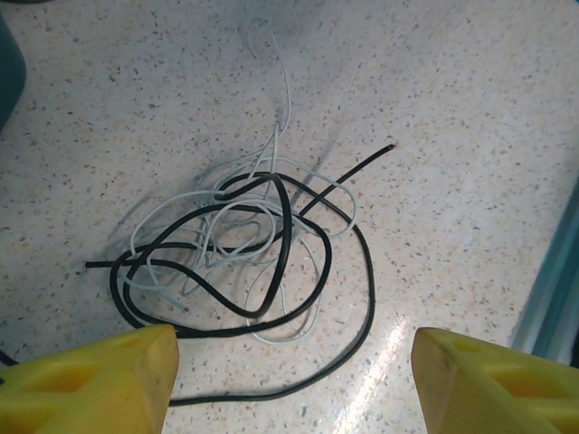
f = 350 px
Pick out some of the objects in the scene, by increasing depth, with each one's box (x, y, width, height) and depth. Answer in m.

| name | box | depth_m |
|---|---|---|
| black cable | [86, 145, 308, 261] | 0.194 |
| thin white wire | [120, 18, 238, 327] | 0.212 |
| teal plastic object | [511, 181, 68, 186] | 0.250 |

